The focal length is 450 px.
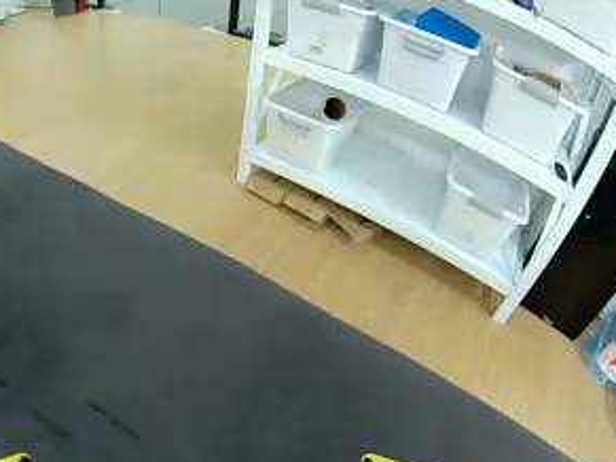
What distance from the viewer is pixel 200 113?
2094 mm

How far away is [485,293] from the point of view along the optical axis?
5.021 ft

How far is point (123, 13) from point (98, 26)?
1.470ft

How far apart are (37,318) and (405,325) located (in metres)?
1.168

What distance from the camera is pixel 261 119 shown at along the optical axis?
1.644 meters

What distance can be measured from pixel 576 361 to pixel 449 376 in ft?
1.986

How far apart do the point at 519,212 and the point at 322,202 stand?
697mm

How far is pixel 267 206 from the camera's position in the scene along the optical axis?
5.380 ft

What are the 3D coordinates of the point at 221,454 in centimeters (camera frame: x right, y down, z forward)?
(-5.3, 14.6, 26.3)

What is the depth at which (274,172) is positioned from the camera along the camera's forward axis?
1.729 meters

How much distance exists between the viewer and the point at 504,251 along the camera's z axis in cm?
147.5

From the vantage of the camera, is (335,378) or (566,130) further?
(566,130)

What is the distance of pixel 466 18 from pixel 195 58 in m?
1.816

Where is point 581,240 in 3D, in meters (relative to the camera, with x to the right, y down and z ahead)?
(0.915, -0.010, 1.291)

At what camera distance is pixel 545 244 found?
127.1 centimetres

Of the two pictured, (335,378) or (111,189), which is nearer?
(335,378)

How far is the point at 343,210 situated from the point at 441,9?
0.840 metres

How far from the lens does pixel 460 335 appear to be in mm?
1345

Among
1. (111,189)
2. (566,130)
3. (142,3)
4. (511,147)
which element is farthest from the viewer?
(142,3)

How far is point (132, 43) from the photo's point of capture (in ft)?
8.986

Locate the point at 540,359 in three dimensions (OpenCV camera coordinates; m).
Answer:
(0.818, 0.390, 1.345)

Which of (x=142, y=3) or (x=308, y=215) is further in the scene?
(x=142, y=3)

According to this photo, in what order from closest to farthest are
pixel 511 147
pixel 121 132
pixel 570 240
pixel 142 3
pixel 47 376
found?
pixel 47 376 → pixel 511 147 → pixel 570 240 → pixel 121 132 → pixel 142 3
